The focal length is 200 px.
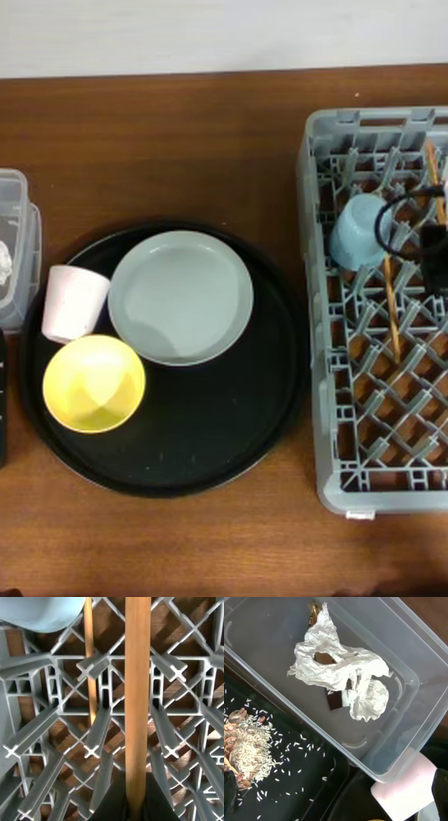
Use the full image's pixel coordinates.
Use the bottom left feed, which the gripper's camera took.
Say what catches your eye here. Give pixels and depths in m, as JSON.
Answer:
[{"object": "pegs", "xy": [89, 659], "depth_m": 0.176}]

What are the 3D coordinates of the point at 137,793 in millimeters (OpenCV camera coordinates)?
(9, 29, 69)

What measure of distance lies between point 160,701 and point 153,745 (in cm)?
5.5

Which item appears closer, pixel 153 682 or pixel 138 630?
pixel 138 630

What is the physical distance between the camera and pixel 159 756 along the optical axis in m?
0.212

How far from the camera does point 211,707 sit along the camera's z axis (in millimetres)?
193

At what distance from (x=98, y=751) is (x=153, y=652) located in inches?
4.04

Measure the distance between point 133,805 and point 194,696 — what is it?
0.496 ft

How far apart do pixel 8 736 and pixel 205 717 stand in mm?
198

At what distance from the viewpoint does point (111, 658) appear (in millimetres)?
187

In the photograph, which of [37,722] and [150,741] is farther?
[150,741]

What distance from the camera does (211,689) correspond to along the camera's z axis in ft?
0.620

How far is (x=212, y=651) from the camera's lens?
0.592 ft

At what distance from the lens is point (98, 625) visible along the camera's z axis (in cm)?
18.7

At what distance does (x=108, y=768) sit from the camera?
7.99 inches

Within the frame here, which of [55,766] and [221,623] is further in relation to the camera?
[55,766]

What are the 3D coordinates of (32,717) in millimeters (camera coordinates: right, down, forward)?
(-85, 9, 229)

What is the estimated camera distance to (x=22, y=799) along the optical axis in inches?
9.82
